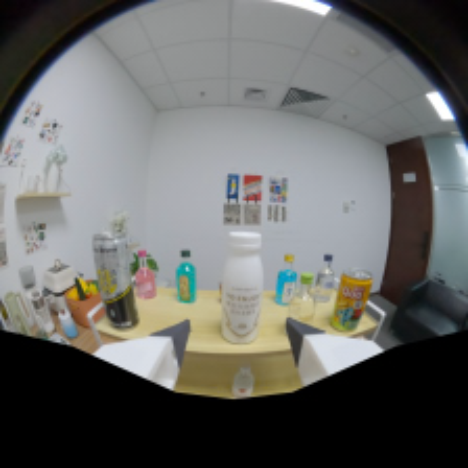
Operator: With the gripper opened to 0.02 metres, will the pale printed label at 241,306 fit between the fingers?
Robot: Nope
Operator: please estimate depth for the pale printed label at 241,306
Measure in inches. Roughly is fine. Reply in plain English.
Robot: From where the picture was taken, the pale printed label at 241,306 is about 8 inches away.
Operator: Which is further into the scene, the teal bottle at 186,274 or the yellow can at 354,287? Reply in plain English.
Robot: For the teal bottle at 186,274 versus the yellow can at 354,287, the deeper object is the teal bottle.
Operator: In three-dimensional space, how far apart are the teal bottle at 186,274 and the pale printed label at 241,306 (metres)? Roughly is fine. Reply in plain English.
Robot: The real-world distance between the teal bottle at 186,274 and the pale printed label at 241,306 is approximately 0.15 metres.
